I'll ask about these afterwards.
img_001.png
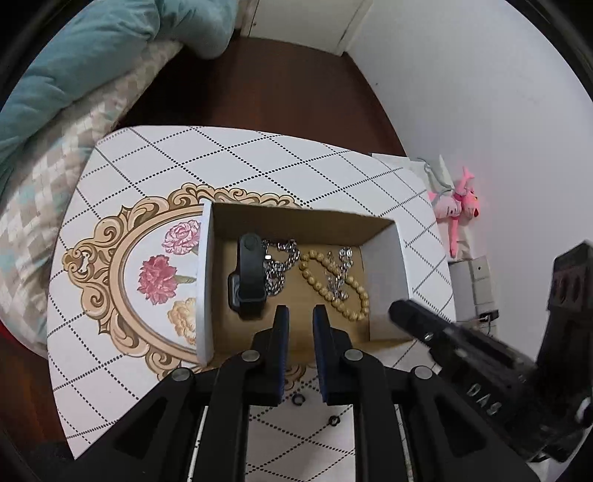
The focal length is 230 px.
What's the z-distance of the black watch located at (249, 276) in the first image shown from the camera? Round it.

17 cm

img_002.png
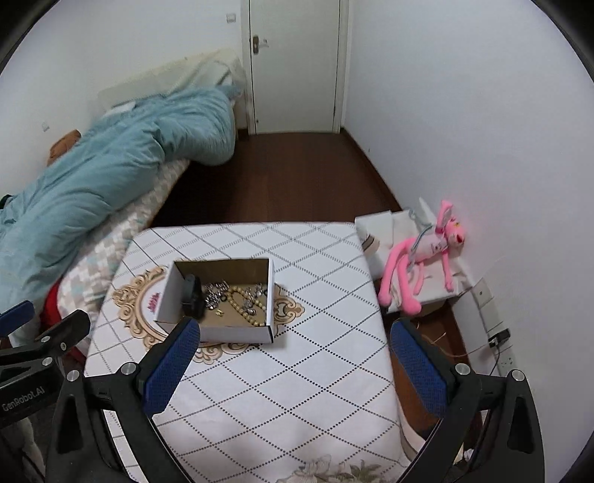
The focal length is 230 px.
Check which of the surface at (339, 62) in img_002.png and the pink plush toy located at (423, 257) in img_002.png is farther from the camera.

the surface at (339, 62) in img_002.png

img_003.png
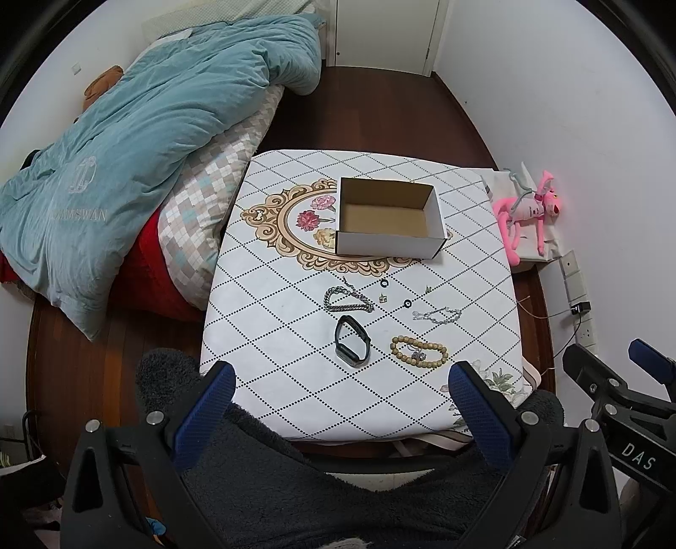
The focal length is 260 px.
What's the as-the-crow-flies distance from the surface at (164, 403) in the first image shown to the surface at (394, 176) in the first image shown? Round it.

40 cm

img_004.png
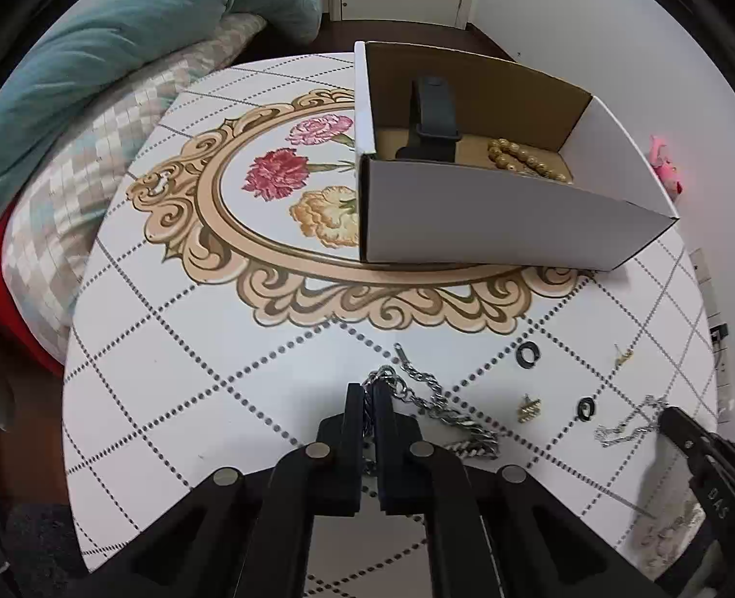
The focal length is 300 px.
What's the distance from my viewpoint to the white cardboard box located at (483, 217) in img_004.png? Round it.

11 cm

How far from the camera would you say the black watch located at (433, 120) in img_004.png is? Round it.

13 cm

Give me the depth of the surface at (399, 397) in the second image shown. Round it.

62 cm

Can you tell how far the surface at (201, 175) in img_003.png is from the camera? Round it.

47 cm

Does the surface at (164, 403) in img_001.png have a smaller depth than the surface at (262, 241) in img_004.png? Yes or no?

yes

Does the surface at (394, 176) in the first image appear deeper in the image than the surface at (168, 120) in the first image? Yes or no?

no

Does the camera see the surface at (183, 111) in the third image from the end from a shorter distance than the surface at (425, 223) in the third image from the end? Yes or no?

no

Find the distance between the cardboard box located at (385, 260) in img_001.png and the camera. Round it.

23 cm

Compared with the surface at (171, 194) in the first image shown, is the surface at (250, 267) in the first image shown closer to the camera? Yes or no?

yes

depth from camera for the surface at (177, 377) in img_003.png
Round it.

31 cm

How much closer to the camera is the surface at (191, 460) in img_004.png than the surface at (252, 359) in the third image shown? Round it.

26 cm

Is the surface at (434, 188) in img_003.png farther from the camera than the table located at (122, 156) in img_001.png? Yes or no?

yes

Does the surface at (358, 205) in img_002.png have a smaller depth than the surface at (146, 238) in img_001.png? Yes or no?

no

